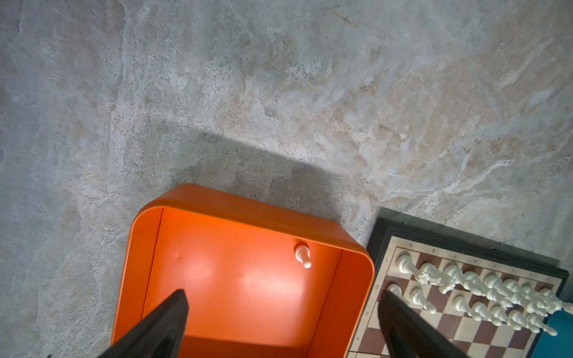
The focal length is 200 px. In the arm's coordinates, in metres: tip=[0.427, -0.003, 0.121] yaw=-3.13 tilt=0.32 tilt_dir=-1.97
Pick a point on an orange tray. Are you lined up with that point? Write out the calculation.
Orange tray: pixel (248, 207)
Spot straight below the gripper: (265, 219)
Gap right in the picture ~ -0.016 m
Gap up in the picture ~ 0.019 m
Picture right, in the arm's axes = (cos(yaw), sin(yaw)) = (cos(-3.13), sin(-3.13)) = (-1.000, -0.012)
Picture up, in the arm's axes = (-sin(yaw), cos(yaw)) = (0.012, -1.000)
Move = gap right * picture right + gap up * picture up = -0.016 * (-1.000, -0.012) + 0.019 * (0.012, -1.000) = (0.016, -0.019) m
New position = tip + move = (0.427, -0.003) + (0.016, -0.019) = (0.443, -0.022) m
Distance to move = sqrt(0.016**2 + (-0.019)**2) = 0.025 m
Lined up (within 0.02 m)? 0.025 >= 0.02, so no
